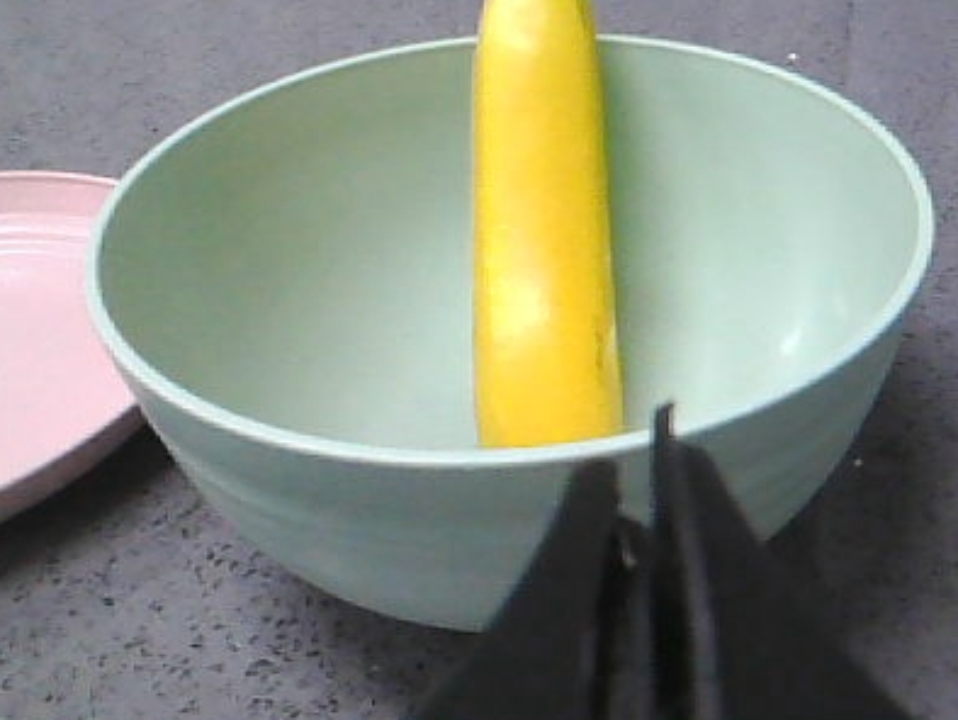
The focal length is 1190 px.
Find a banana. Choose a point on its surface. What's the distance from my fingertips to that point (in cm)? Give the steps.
Where the fingertips would meet: pixel (653, 548), depth ≈ 11.7 cm
Banana: pixel (545, 212), depth ≈ 33.0 cm
Ahead = object depth - fingertip depth = 33.0 - 11.7 = 21.3 cm
Right of the fingertips ≈ -2.4 cm
Down from the fingertips ≈ -3.4 cm
Straight-line distance = √(ahead² + right² + down²) = √(21.3² + (-2.4)² + (-3.4)²) = 21.7 cm
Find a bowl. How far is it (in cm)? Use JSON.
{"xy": [292, 237], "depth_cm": 35.2}
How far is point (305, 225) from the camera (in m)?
0.356
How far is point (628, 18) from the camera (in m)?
0.660
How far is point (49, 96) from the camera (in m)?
0.580
